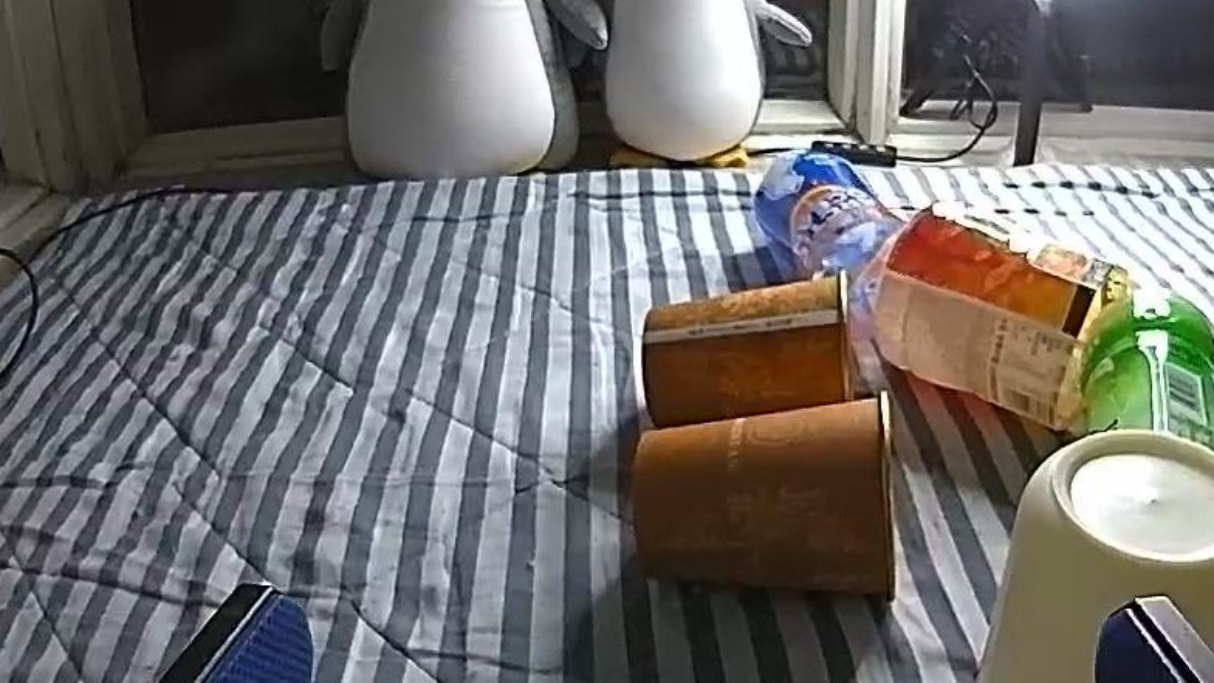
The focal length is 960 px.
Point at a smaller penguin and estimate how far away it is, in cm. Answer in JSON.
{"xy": [686, 8], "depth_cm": 68.4}
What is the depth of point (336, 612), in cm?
32.3
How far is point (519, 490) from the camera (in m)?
0.391
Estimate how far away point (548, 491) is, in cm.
38.8
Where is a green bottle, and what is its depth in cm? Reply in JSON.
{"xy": [1151, 370], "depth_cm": 35.6}
